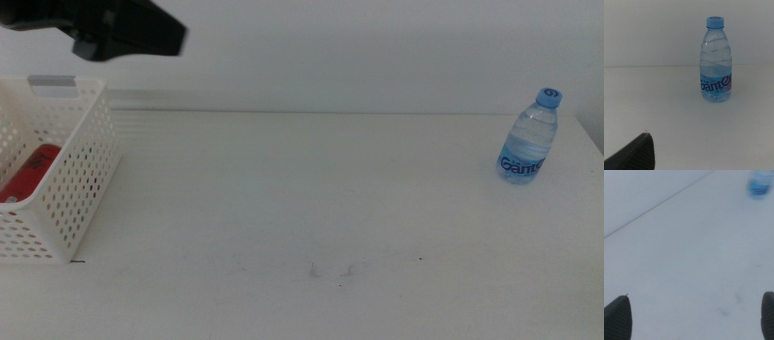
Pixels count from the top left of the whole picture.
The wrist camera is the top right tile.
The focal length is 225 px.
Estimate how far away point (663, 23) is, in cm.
57.6
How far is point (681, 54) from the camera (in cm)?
62.2
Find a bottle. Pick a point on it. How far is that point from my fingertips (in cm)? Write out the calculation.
Where the fingertips would meet: pixel (723, 149), depth: about 11.9 cm
Bottle: pixel (716, 59), depth: about 41.8 cm
Forward = object depth - fingertip depth = 41.8 - 11.9 = 29.9 cm
Right of the fingertips: about 0.5 cm
Down from the fingertips: about -8.7 cm
Distance = sqrt(forward^2 + right^2 + down^2) = sqrt(29.9^2 + 0.5^2 + (-8.7)^2) = 31.1 cm
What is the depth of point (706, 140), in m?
0.368
